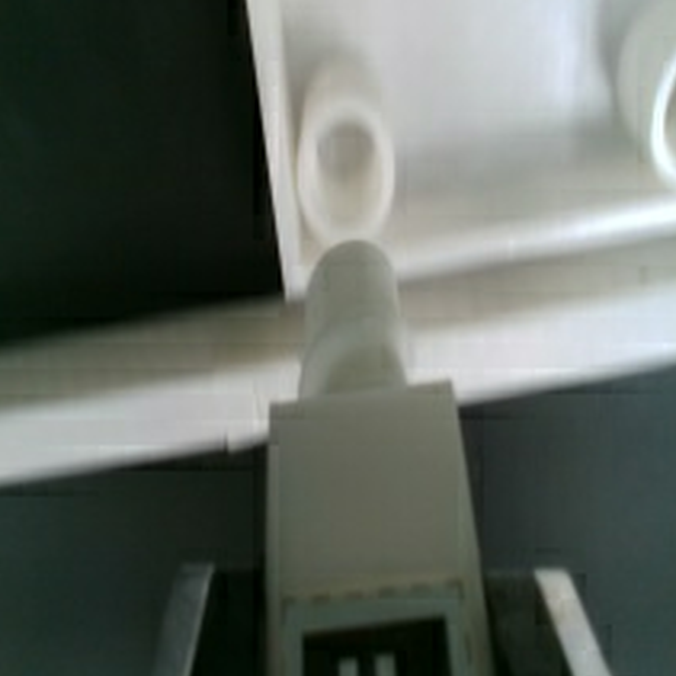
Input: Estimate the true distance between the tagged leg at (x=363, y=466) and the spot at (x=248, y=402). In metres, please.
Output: 0.134 metres
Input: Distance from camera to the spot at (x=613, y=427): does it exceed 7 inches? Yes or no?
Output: yes
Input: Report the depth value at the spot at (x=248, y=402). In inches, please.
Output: 8.1 inches
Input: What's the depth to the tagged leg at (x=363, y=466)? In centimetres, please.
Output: 7.9 centimetres
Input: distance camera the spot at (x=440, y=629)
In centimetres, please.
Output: 7.1 centimetres
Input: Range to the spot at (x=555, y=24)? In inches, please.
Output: 7.1 inches
